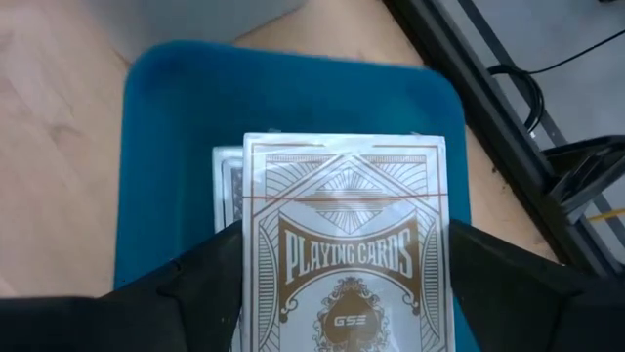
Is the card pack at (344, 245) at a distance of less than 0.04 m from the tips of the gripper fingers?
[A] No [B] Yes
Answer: B
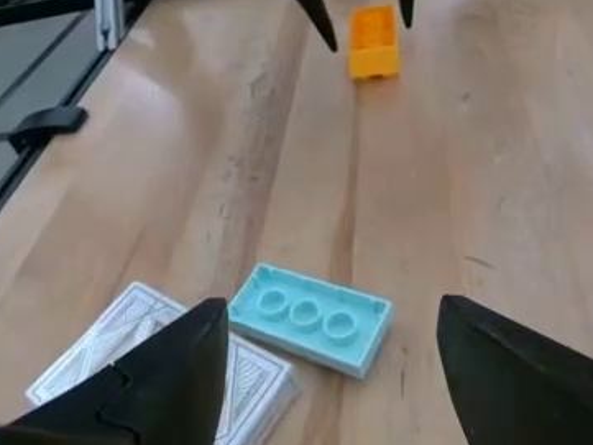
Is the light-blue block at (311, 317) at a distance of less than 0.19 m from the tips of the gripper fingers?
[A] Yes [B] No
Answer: A
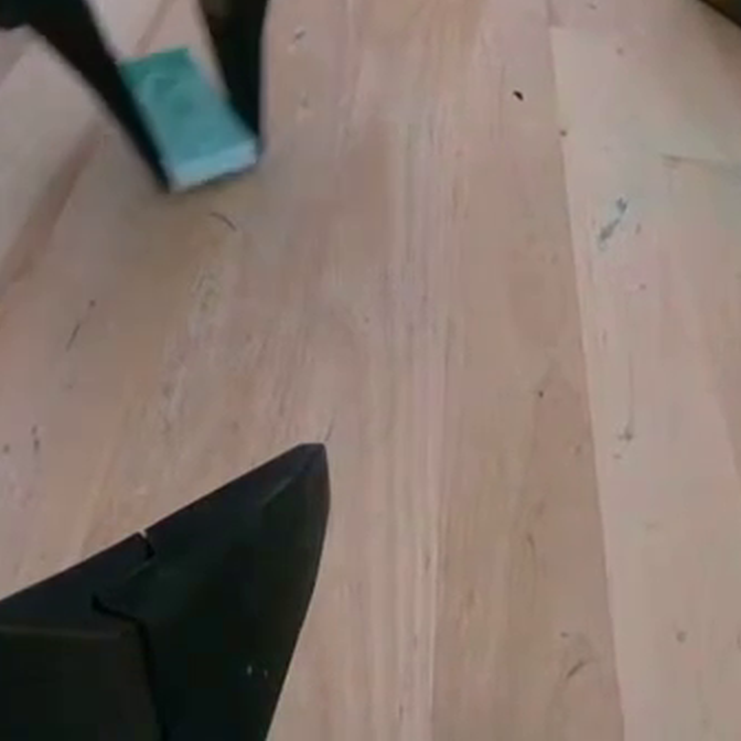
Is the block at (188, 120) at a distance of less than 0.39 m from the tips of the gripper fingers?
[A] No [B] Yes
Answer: B
